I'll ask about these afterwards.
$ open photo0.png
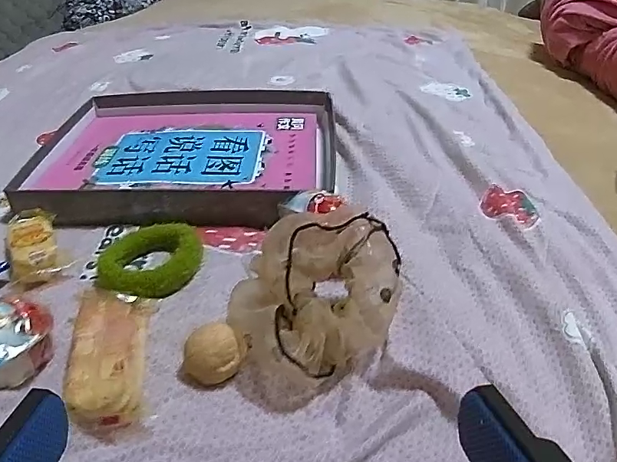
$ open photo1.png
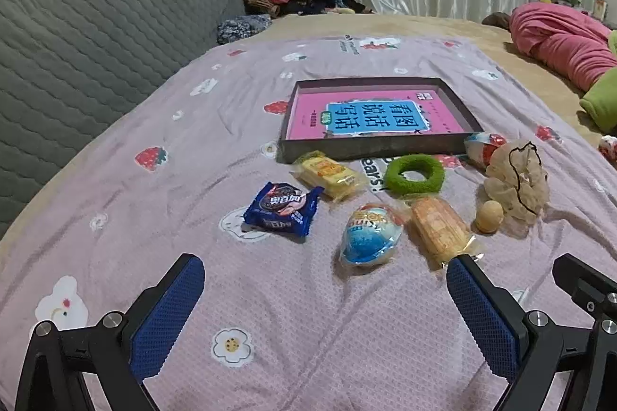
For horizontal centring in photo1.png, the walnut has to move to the left.
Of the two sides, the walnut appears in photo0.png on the left.
